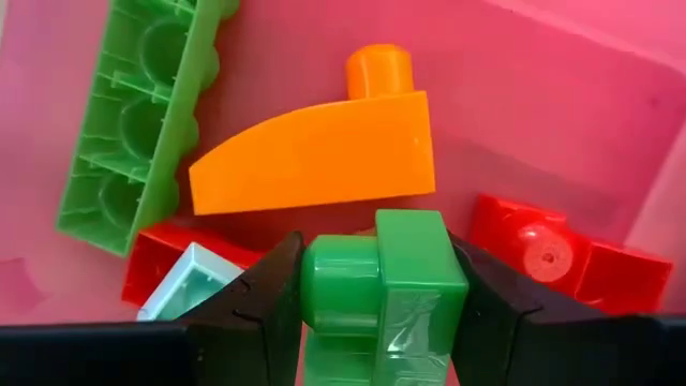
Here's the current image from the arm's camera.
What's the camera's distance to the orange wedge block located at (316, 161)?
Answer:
5.2 inches.
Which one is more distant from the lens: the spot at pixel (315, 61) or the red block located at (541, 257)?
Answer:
The spot at pixel (315, 61).
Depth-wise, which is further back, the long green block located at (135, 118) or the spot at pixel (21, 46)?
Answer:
The spot at pixel (21, 46).
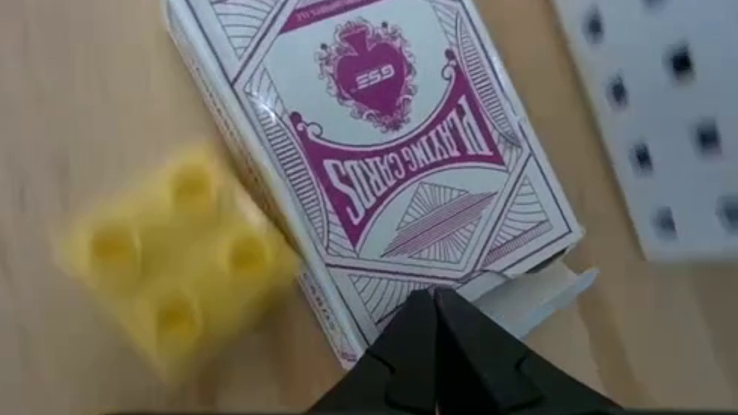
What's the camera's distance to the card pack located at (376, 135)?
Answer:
4.2 inches.
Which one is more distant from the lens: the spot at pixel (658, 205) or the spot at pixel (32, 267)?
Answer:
The spot at pixel (658, 205).
